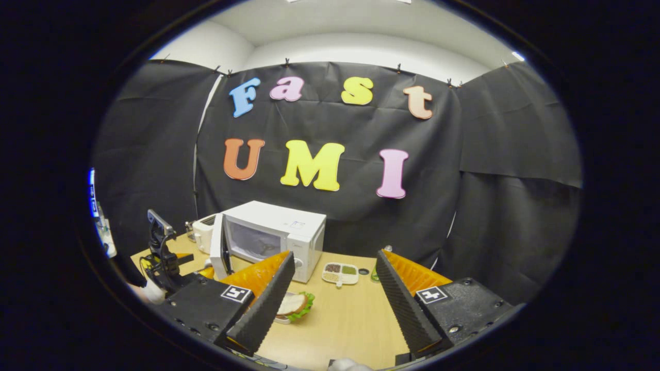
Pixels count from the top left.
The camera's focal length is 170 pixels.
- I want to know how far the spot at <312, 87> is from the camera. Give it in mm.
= 878
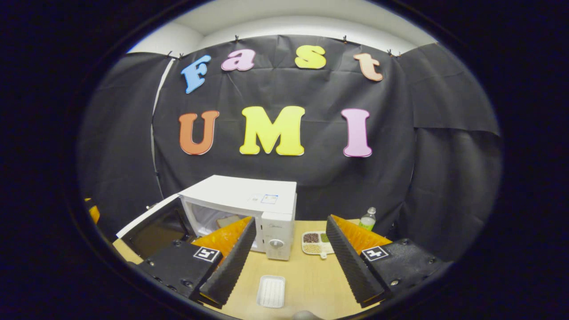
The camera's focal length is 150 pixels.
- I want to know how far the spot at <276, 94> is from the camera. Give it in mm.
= 719
